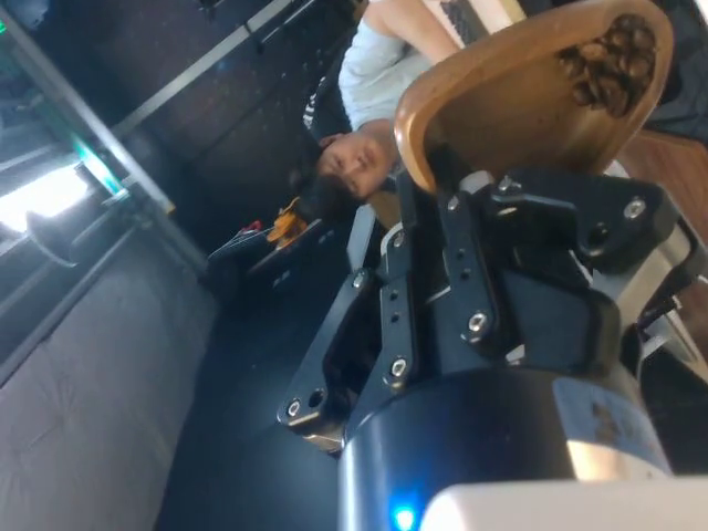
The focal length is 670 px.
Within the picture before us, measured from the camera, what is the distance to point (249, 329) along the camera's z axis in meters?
3.748

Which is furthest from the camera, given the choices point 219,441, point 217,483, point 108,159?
point 108,159

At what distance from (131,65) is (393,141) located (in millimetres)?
3102

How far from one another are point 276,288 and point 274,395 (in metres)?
1.367

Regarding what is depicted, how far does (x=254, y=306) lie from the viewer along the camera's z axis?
4031 millimetres

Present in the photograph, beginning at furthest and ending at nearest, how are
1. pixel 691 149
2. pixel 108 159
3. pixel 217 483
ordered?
1. pixel 108 159
2. pixel 217 483
3. pixel 691 149

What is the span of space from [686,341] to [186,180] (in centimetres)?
379.5

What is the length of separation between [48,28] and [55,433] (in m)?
2.827

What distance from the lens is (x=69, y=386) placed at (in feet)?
8.416

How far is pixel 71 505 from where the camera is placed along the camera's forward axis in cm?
216.0

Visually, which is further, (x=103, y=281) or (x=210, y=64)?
(x=210, y=64)

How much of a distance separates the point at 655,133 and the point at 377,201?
8.203 feet

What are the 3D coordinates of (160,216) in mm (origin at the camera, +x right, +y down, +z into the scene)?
(-1254, -389, 4325)

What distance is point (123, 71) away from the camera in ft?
13.950

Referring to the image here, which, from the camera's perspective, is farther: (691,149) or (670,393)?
(670,393)

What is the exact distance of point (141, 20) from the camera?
4.160m

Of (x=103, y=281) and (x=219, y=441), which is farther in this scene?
(x=103, y=281)

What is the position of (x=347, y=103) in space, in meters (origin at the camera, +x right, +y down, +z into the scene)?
(-0.022, -0.448, 1.739)

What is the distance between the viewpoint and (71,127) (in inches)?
158.63

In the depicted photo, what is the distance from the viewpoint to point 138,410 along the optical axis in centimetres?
284.3

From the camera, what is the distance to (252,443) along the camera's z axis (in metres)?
2.591

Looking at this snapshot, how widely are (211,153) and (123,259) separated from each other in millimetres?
1120

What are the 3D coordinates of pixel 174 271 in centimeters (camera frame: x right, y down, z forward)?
(-114.5, -3.3, 423.4)
